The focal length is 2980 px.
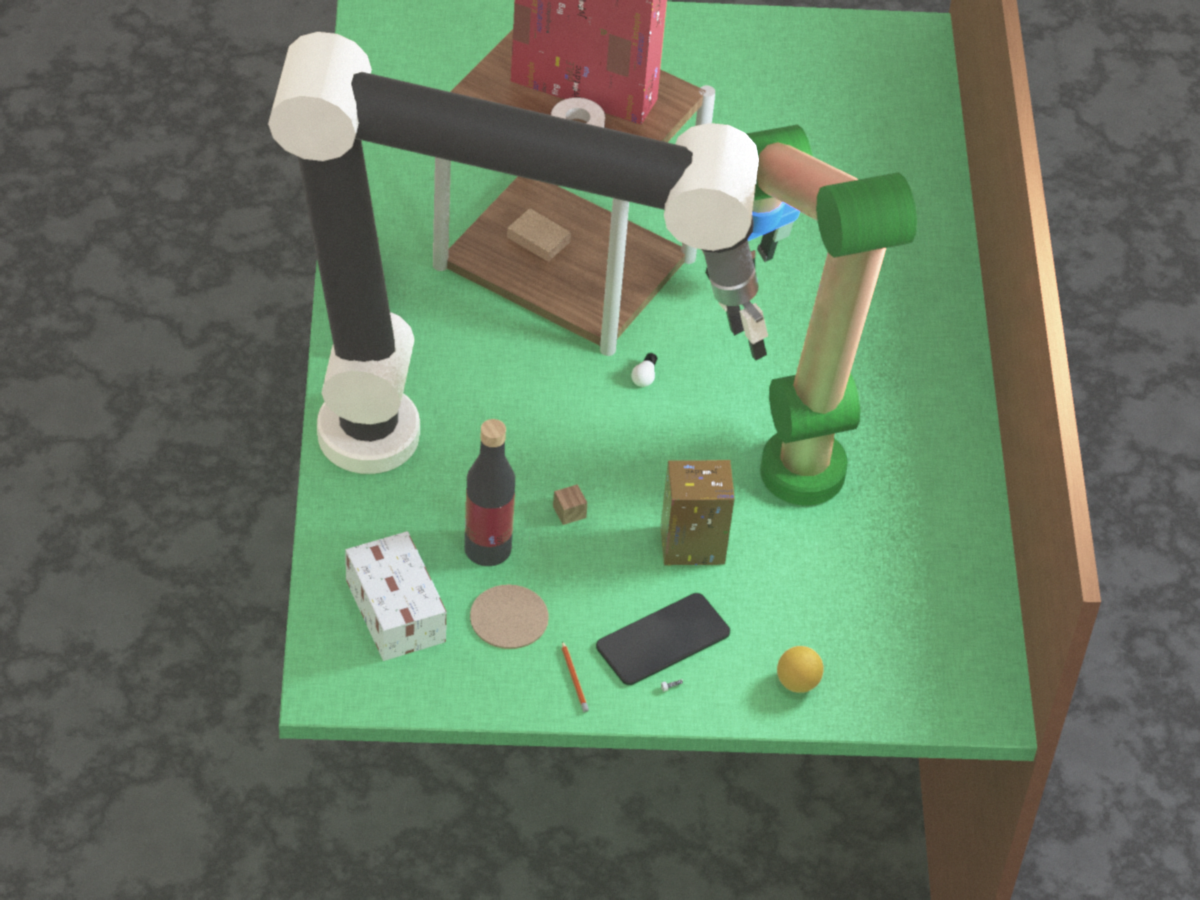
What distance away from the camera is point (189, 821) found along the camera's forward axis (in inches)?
172.38

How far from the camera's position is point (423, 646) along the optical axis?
11.964 feet

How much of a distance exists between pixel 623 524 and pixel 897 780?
2.989 feet

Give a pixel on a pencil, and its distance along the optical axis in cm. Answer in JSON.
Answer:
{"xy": [574, 678], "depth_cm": 362.7}

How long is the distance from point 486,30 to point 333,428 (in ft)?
2.726

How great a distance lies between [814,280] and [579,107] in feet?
1.561

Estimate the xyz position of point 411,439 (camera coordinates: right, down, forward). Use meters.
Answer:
(-0.242, -0.013, 3.825)

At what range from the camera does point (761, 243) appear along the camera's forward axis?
3948mm

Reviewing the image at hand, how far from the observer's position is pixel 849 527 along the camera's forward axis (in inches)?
150.16

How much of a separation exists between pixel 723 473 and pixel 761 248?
40.2 cm

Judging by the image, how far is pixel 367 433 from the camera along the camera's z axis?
3.803 m

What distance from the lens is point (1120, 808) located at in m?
4.487

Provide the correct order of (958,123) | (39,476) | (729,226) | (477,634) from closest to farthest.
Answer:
(729,226) → (477,634) → (958,123) → (39,476)

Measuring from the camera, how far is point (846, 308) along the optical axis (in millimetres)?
3536

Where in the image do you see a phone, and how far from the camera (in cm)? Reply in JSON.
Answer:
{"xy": [663, 638], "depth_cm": 367.2}

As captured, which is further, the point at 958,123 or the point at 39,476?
the point at 39,476

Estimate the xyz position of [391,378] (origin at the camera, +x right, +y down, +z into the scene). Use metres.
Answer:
(-0.259, -0.089, 3.706)

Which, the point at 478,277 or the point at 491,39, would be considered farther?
the point at 491,39

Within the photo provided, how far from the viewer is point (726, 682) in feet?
11.958
